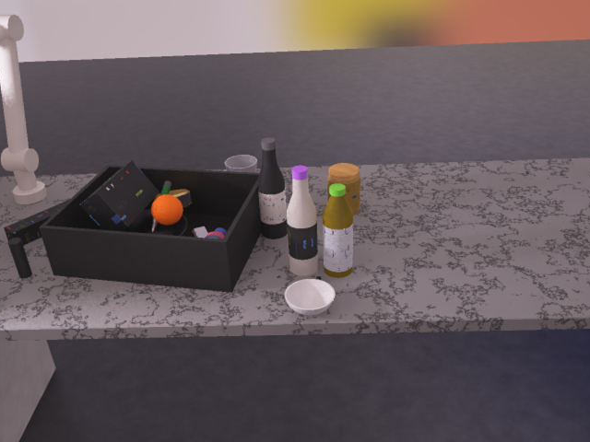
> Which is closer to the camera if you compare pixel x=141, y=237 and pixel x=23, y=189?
Pixel x=141, y=237 is closer.
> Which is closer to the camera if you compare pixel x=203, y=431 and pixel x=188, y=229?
Pixel x=188, y=229 is closer.
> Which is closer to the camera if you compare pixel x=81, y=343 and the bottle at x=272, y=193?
The bottle at x=272, y=193 is closer.
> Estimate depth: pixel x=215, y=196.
Depth: 1.44 metres.
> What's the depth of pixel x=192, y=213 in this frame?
Close to 1.48 metres.
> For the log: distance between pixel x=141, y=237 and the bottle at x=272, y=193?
0.30 metres or so.
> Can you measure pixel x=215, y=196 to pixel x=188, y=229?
Somewhere around 0.10 metres.
